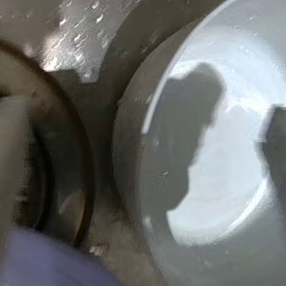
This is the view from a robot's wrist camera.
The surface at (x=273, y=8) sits 15.2 cm from the camera.
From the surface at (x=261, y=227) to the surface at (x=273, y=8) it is 9.6 cm.
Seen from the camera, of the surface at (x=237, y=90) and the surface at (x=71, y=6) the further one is the surface at (x=237, y=90).
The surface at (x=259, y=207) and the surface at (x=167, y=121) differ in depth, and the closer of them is the surface at (x=167, y=121).
